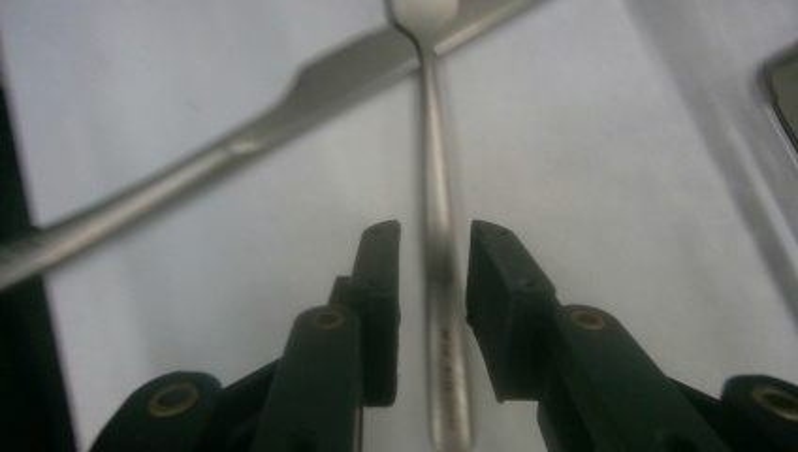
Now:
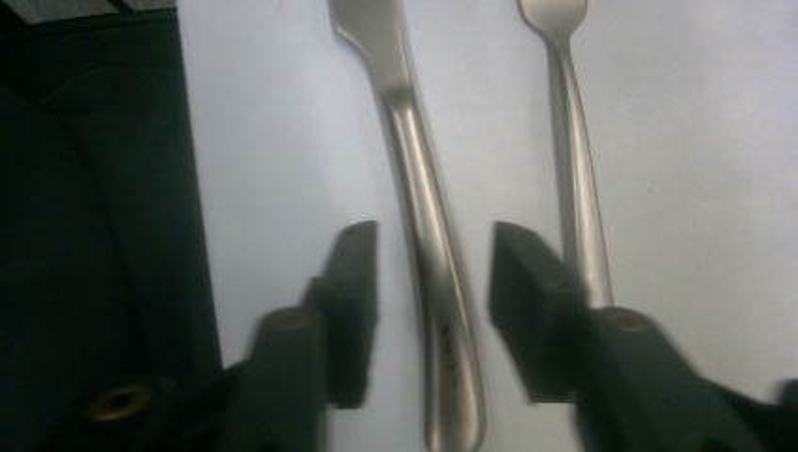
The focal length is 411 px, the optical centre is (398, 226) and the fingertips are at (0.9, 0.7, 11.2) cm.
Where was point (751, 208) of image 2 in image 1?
[575, 189]
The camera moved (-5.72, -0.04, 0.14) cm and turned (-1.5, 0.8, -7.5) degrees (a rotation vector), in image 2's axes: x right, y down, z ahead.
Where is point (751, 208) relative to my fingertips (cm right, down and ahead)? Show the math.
In image 1: (575, 189)
Lens distortion: small
With the camera's turn undone = (575, 189) rotated by (1.5, -0.8, 7.5) degrees = (573, 201)
Parallax in x = 573 - 751 = -178 px
Pixels from centre = 573 - 398 = 175 px
Depth = (focal length * move right - pixels from centre * move ahead) / parallax = (411 * (-5.72) - 175 * 0.14) / (-178) = (-2350.92 - 24.5) / (-178) = -2375.42 / (-178) = 13.3 cm
Right of the camera: about 11.6 cm
Down from the camera: about -0.6 cm
From the fingertips = (right, down, depth) - fingertips = (11.6, -0.6, 13.3) - (0.9, 0.7, 11.2) = (10.7, -1.3, 2.1) cm
Between the fingers? no
